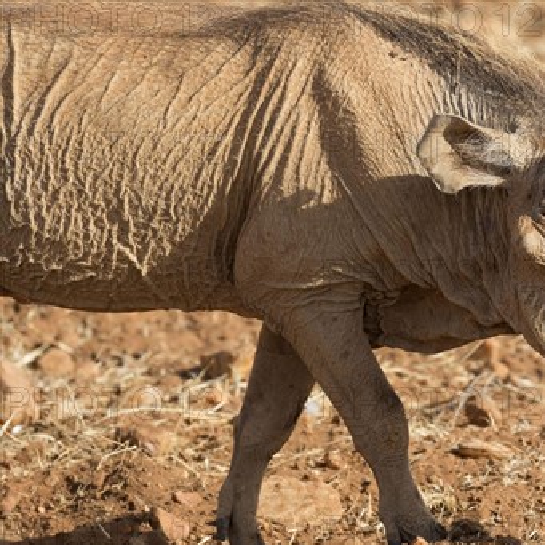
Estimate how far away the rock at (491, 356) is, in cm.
1996.9
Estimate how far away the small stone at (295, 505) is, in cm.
1640.6
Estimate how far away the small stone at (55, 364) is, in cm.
1982.8
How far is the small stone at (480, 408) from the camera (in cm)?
1821.9
